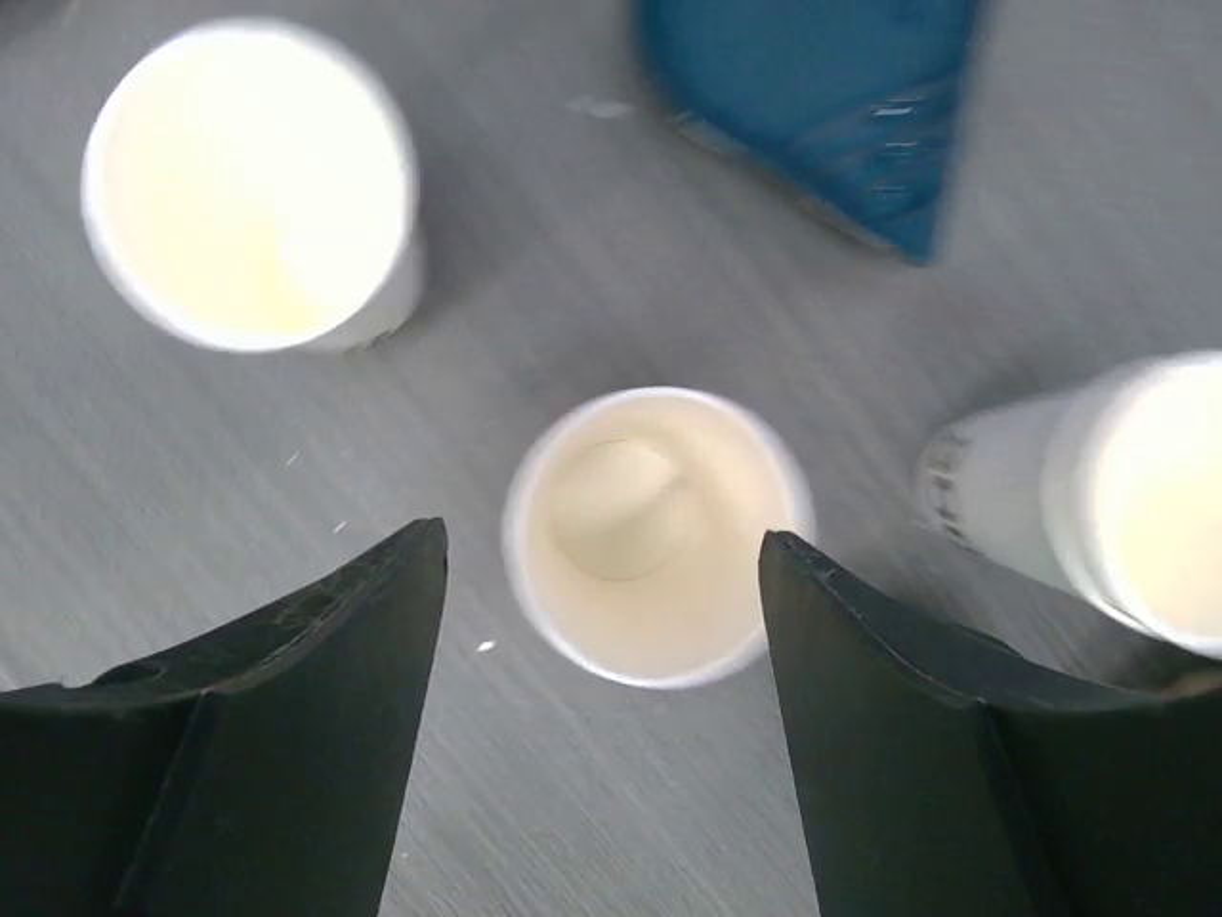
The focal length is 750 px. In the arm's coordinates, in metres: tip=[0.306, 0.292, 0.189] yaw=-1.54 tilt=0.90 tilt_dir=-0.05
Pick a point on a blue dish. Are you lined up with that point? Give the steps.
Blue dish: pixel (837, 94)
Spot straight below the gripper: (562, 508)
Offset right in the image ≈ 0.115 m
Offset up in the image ≈ 0.179 m
Image right, in the arm's axes = (cos(yaw), sin(yaw)) = (cos(-1.54), sin(-1.54)) = (0.031, -1.000)
Image up, in the arm's axes = (-sin(yaw), cos(yaw)) = (1.000, 0.031)
Move = offset right * image right + offset up * image up = 0.115 * (0.031, -1.000) + 0.179 * (1.000, 0.031) = (0.183, -0.109) m
Goal = tip + move = (0.306, 0.292) + (0.183, -0.109) = (0.489, 0.183) m
Length of the move = sqrt(0.183^2 + (-0.109)^2) = 0.213 m
Lined up (within 0.02 m)? 0.213 >= 0.02, so no
